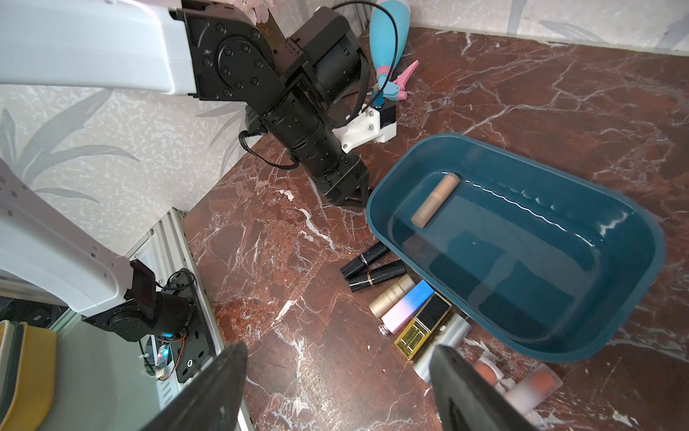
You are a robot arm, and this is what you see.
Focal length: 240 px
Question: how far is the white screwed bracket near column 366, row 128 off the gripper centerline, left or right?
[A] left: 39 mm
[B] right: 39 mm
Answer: B

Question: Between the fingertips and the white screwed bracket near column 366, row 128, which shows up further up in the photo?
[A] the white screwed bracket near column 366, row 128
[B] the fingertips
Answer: A

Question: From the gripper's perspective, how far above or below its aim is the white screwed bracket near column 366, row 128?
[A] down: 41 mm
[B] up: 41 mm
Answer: B

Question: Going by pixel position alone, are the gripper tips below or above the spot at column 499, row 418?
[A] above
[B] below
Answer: A

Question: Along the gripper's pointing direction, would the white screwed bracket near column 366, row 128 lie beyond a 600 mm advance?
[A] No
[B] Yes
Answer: A

